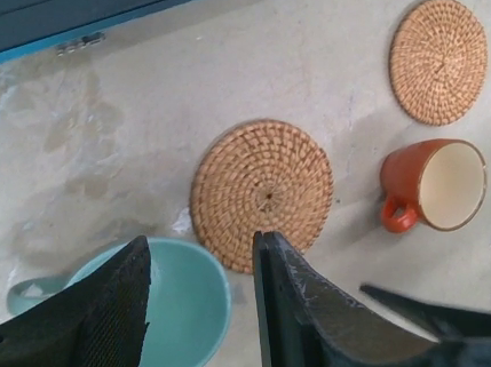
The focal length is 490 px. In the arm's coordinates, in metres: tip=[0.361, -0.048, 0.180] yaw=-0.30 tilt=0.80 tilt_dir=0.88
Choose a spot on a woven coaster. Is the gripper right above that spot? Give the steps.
Woven coaster: at (262, 177)
Where the gripper would land: (120, 172)
Error right in the image ≈ 0.094 m
Error up in the image ≈ -0.007 m
Image right, in the arm's axes = (cos(yaw), sin(yaw)) = (cos(-0.30), sin(-0.30)) = (0.955, -0.296)
Image up, in the arm's axes = (-sin(yaw), cos(yaw)) = (0.296, 0.955)
Move = error right × image right + error up × image up = 0.094 × (0.955, -0.296) + (-0.007) × (0.296, 0.955) = (0.088, -0.035) m
New position = tip + move = (0.361, -0.048) + (0.088, -0.035) = (0.449, -0.083) m
Length of the move = √(0.088² + (-0.035)²) = 0.095 m
Lined up (within 0.02 m)? 0.095 ≥ 0.02, so no
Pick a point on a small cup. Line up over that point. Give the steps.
Small cup: at (435, 172)
Where the gripper would land: (120, 172)
Error right in the image ≈ 0.201 m
Error up in the image ≈ -0.003 m
Image right, in the arm's axes = (cos(yaw), sin(yaw)) = (cos(-0.30), sin(-0.30)) = (0.955, -0.296)
Image up, in the arm's axes = (-sin(yaw), cos(yaw)) = (0.296, 0.955)
Move = error right × image right + error up × image up = 0.201 × (0.955, -0.296) + (-0.003) × (0.296, 0.955) = (0.191, -0.062) m
New position = tip + move = (0.361, -0.048) + (0.191, -0.062) = (0.552, -0.110) m
Length of the move = √(0.191² + (-0.062)²) = 0.201 m
Lined up before the move (within 0.02 m)? 0.201 ≥ 0.02, so no
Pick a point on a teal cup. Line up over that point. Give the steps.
Teal cup: at (189, 302)
Where the gripper would land: (120, 172)
Error right in the image ≈ 0.033 m
Error up in the image ≈ -0.075 m
Image right, in the arm's axes = (cos(yaw), sin(yaw)) = (cos(-0.30), sin(-0.30)) = (0.955, -0.296)
Image up, in the arm's axes = (-sin(yaw), cos(yaw)) = (0.296, 0.955)
Move = error right × image right + error up × image up = 0.033 × (0.955, -0.296) + (-0.075) × (0.296, 0.955) = (0.009, -0.081) m
New position = tip + move = (0.361, -0.048) + (0.009, -0.081) = (0.370, -0.129) m
Length of the move = √(0.009² + (-0.081)²) = 0.081 m
Lined up before the move (within 0.02 m)? 0.081 ≥ 0.02, so no
